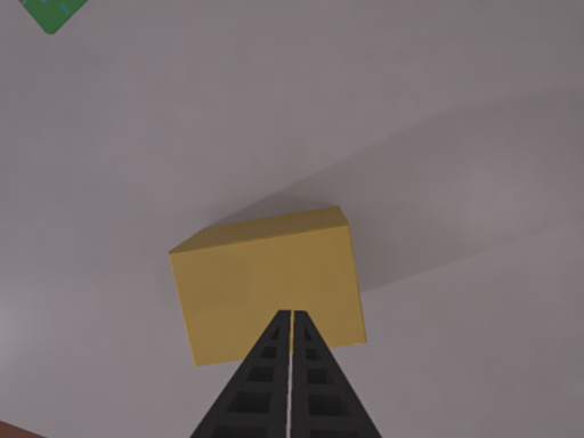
Based on the hand-eye camera, up or down to aim at the spot at pixel [397, 395]?
down
Please say if the box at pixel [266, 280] is on the left or right of the tool.
left
does the spot at pixel [521, 70] fall within 40 cm of gripper tips
Reply YES or NO.
YES
If I want the fingers aimed exactly at the spot at pixel [494, 434], how do I shift them without going forward?
11.4 cm right, 10.5 cm down
Relative to the gripper, how far over to the left or right is the spot at pixel [397, 395]?
5.8 cm right
how far do I still have to push forward to be even with the box
3.6 cm
